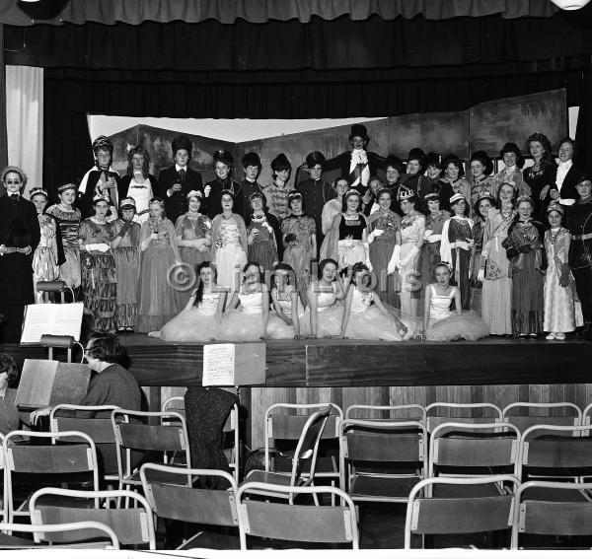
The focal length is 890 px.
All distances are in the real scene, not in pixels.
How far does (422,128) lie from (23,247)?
443 centimetres

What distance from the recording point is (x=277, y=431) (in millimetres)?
4301

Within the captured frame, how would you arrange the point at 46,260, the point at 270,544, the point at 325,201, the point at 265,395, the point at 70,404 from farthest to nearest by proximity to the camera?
the point at 325,201 > the point at 46,260 > the point at 265,395 > the point at 70,404 > the point at 270,544

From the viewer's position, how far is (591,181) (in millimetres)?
7141

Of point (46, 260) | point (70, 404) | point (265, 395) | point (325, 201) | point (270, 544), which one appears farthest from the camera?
point (325, 201)

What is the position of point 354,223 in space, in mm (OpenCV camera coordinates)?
(534, -511, 8062)

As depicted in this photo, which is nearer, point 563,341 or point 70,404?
point 70,404

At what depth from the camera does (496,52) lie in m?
7.55

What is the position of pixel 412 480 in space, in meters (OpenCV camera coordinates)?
(0.51, 0.88, 3.89)

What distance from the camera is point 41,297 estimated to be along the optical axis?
23.3 ft

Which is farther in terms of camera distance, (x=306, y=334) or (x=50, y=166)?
(x=50, y=166)

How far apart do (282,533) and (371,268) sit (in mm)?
5581

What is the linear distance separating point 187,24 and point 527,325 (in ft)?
12.6

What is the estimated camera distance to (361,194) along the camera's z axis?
8.68m

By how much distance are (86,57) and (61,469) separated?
521 cm

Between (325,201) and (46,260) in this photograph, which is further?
(325,201)

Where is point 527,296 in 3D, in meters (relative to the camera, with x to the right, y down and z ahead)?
(1.86, 0.14, 7.14)

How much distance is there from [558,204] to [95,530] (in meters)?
5.54

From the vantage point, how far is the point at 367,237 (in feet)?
26.6

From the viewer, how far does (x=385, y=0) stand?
23.1 ft

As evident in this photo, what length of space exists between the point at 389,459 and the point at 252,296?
3.37 metres

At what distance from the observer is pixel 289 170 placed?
8.86 metres

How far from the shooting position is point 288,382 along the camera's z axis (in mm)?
6051
